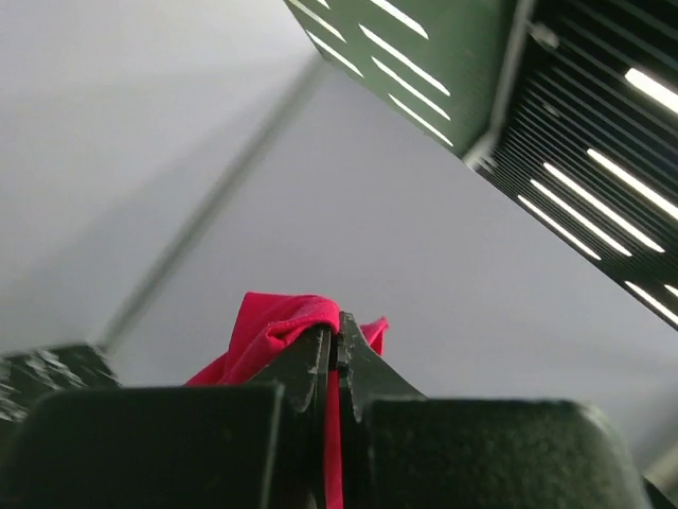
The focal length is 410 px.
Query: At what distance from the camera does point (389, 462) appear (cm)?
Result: 3.2 centimeters
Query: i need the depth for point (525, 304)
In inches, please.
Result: 33.1 inches
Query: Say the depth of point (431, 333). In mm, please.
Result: 892 millimeters
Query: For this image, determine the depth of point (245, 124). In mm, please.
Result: 961 millimeters
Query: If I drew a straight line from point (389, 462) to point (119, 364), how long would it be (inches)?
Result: 46.9 inches
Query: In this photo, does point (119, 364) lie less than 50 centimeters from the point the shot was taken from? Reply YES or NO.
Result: NO
